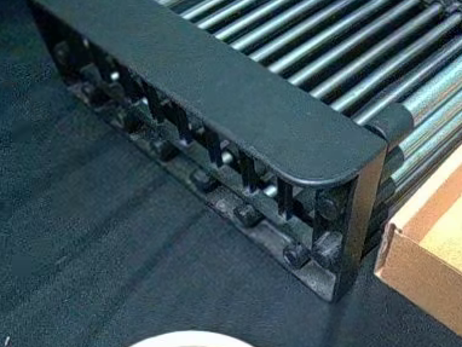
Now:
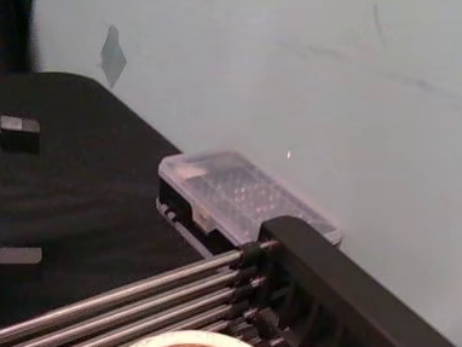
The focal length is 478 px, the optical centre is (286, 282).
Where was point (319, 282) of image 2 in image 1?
out of view
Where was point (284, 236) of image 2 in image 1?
out of view
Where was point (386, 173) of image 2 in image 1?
out of view
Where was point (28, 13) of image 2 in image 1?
out of view
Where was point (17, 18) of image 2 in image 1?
out of view
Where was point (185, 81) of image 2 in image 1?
out of view
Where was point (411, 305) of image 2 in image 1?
out of view
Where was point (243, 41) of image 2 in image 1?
out of view
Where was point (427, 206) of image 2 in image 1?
out of view
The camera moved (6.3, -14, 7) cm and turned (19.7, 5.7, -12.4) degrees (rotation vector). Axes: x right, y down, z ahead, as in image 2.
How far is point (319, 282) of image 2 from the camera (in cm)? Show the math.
Match in image 1: out of view, so can't triangulate
Depth by eye: about 28.6 cm
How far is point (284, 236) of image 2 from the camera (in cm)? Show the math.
Match in image 1: out of view, so can't triangulate
Depth by eye: about 30.8 cm
